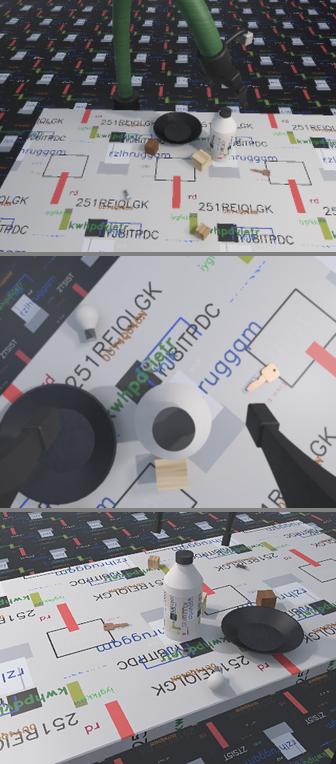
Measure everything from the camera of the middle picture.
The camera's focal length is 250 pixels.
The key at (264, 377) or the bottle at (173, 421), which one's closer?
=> the bottle
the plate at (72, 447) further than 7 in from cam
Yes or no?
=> yes
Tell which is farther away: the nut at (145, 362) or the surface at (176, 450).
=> the nut at (145, 362)
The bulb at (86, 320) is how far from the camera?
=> approx. 30.9 cm
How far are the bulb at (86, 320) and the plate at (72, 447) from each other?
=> approx. 16.4 cm
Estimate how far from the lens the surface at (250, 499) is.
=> approx. 32.8 cm
